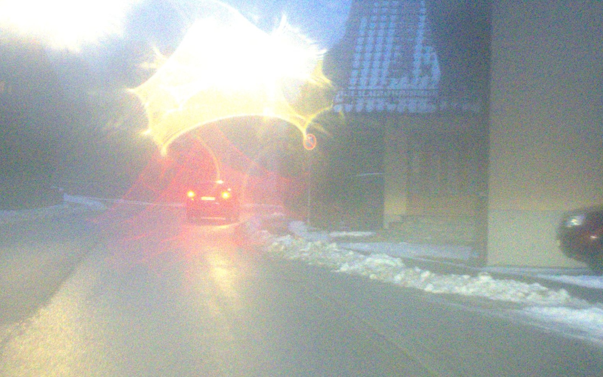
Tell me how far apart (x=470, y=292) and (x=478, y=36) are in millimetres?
8964

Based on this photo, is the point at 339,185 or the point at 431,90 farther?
the point at 339,185

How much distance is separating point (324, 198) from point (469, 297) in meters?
17.7

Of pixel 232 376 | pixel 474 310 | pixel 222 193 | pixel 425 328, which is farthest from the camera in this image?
pixel 222 193

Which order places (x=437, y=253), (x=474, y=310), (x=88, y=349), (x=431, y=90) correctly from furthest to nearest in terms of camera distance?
(x=431, y=90), (x=437, y=253), (x=474, y=310), (x=88, y=349)

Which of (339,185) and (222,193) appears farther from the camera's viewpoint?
(222,193)

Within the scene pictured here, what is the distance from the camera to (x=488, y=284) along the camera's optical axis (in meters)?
18.6

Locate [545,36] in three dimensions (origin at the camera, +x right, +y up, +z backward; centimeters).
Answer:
(425, 262, -2329)

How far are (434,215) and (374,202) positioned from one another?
472 centimetres

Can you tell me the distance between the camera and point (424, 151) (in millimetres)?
32162

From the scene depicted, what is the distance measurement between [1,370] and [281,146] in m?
25.3

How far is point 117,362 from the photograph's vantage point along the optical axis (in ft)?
37.4

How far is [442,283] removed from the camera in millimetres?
19379

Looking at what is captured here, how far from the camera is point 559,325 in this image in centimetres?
1505

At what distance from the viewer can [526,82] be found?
2325cm

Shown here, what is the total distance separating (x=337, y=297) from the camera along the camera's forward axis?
1807 centimetres

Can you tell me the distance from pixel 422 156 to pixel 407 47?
2635 millimetres

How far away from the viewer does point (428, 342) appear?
42.9 feet

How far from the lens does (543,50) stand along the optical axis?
76.2 feet

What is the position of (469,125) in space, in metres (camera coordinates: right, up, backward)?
(4.00, 1.50, -31.92)

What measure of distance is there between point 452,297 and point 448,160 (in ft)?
45.6

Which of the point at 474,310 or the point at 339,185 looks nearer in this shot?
the point at 474,310

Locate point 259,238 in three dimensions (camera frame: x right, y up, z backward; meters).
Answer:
(-0.99, -1.18, -31.64)
